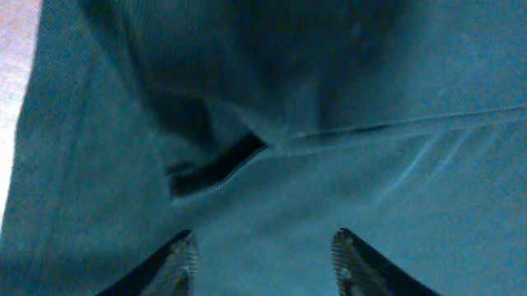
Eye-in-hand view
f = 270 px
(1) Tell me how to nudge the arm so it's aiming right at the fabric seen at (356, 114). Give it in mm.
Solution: right: 49, then up: 26
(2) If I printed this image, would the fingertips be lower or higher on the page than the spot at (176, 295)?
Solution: higher
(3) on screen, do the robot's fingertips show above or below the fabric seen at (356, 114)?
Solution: below
